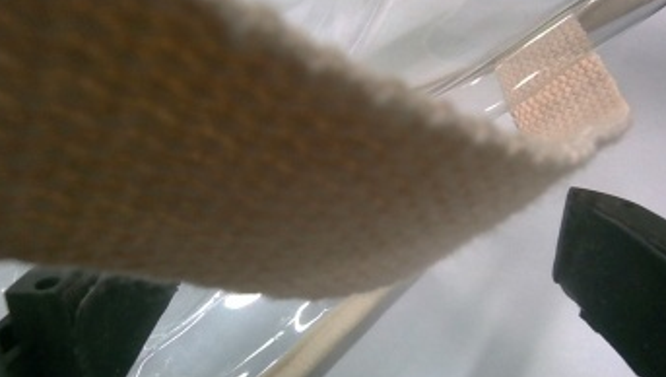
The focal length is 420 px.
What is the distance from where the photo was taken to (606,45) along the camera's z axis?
338 millimetres

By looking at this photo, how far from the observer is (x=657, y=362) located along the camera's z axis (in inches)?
2.59

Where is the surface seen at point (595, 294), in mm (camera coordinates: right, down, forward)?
(47, 19, 76)

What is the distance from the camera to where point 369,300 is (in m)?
0.163

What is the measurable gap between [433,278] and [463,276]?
1.3 cm

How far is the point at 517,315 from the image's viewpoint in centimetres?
17.2

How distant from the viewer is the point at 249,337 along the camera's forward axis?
0.484 feet

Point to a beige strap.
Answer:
[156,142]

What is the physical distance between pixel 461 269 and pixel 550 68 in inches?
3.66

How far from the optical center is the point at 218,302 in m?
0.154

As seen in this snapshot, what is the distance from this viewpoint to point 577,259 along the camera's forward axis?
7.9 cm

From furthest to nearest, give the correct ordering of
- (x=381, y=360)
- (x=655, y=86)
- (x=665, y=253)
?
(x=655, y=86), (x=381, y=360), (x=665, y=253)

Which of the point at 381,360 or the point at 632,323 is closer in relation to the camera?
the point at 632,323

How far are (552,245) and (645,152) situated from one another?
0.113 meters

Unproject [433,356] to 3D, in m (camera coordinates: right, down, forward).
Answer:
(0.037, 0.062, 0.156)

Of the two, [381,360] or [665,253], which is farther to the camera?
[381,360]

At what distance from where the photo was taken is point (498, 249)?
192 millimetres

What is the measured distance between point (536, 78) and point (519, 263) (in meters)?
0.095
